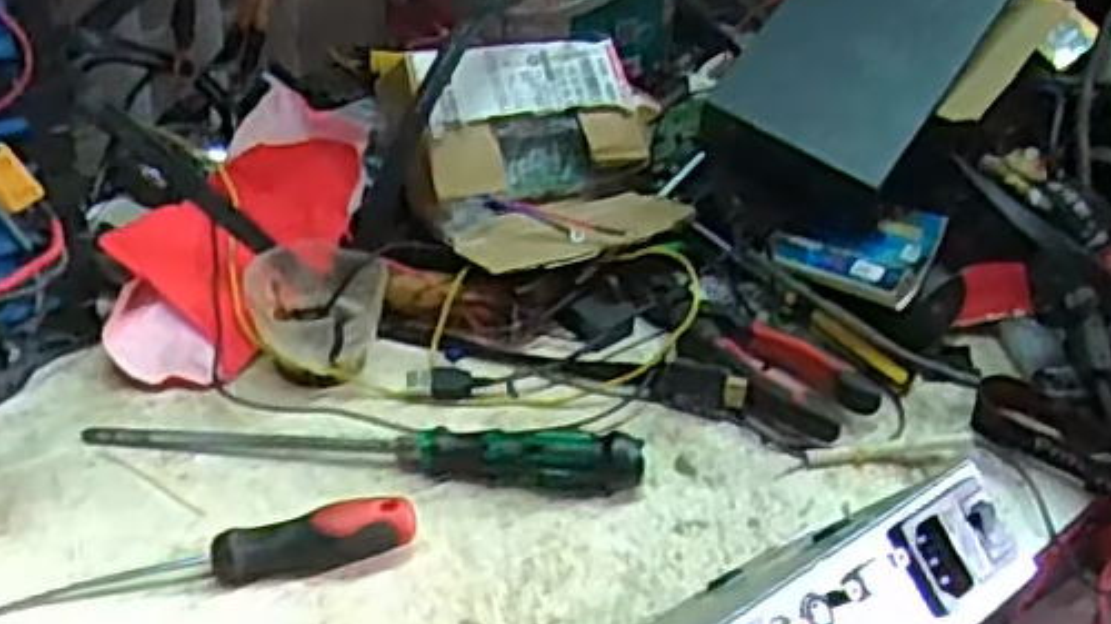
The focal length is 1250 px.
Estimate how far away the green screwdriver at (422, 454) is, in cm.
54.4
